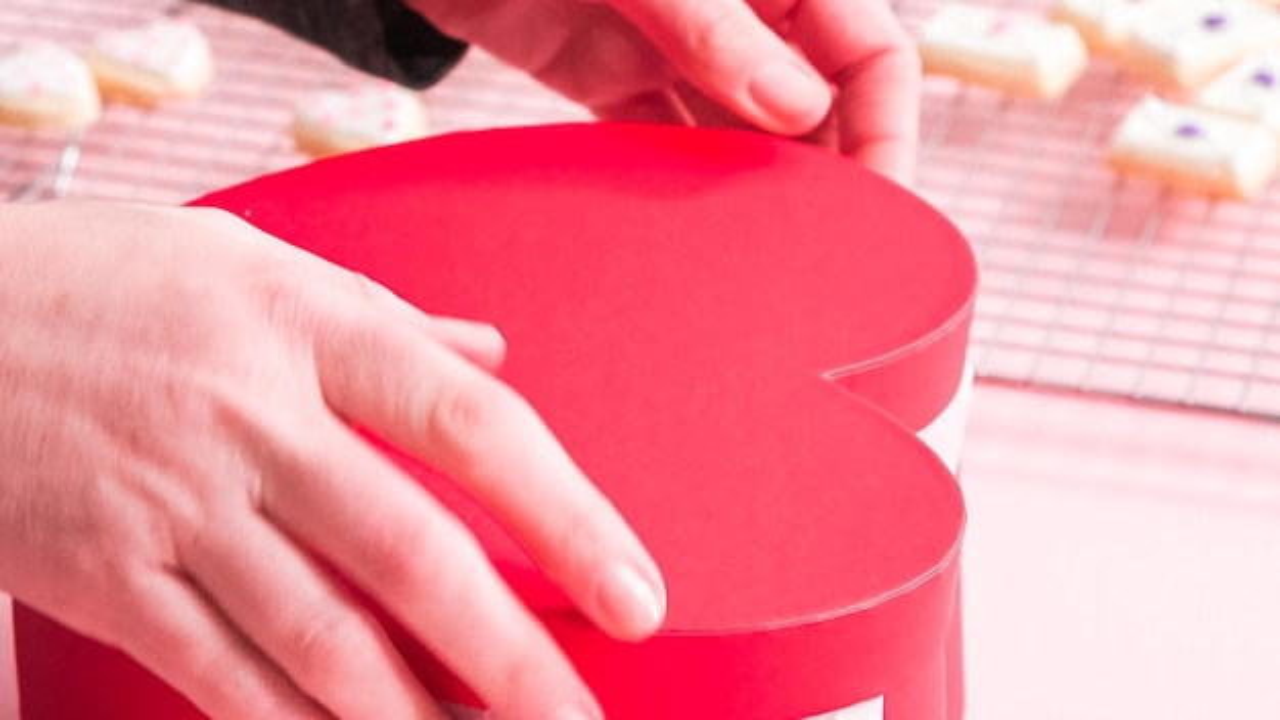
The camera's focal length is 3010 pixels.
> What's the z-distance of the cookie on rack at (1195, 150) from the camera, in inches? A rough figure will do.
roughly 35 inches
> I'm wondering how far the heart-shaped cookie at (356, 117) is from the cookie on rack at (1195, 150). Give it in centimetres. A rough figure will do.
roughly 25 centimetres
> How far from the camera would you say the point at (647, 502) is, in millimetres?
roughly 571 millimetres
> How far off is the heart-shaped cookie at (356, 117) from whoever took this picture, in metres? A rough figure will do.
roughly 0.91 metres
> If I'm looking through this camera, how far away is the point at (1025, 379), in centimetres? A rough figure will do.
roughly 81 centimetres
